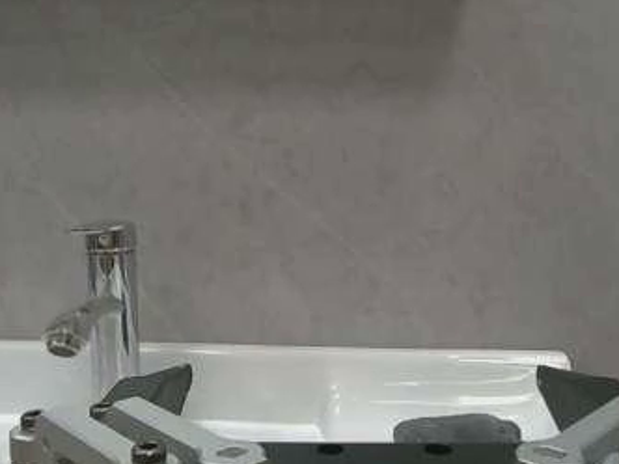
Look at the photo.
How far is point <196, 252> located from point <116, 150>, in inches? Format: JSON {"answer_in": 5.0}
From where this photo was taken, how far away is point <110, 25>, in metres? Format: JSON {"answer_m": 0.698}
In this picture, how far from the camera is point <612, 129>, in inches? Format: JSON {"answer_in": 26.0}
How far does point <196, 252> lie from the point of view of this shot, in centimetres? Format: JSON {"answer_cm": 70.5}
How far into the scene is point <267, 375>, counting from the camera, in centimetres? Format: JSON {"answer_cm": 67.9}
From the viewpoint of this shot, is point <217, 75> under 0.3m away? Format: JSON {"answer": false}
